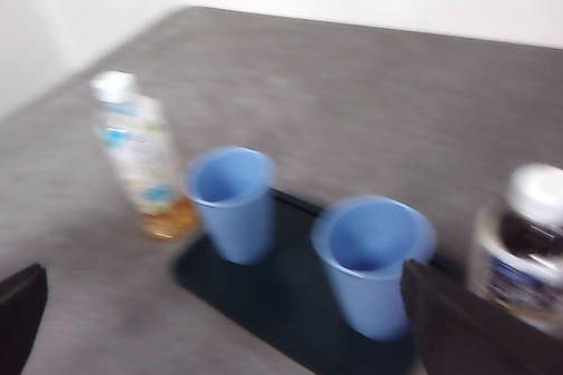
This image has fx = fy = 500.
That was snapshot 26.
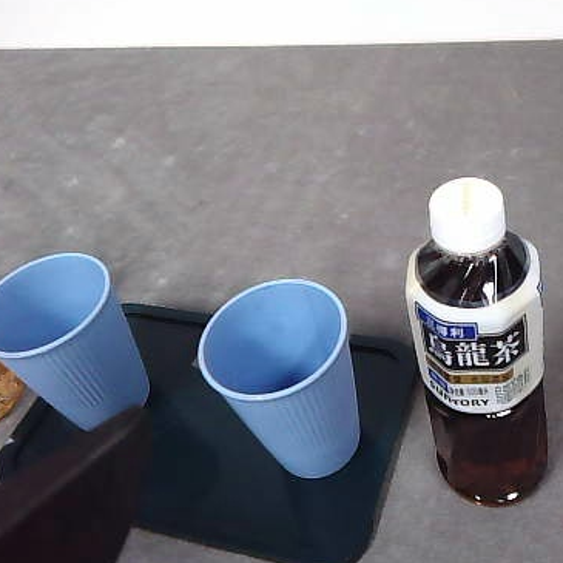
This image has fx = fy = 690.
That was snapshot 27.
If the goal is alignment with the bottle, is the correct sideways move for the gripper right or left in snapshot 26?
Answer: left
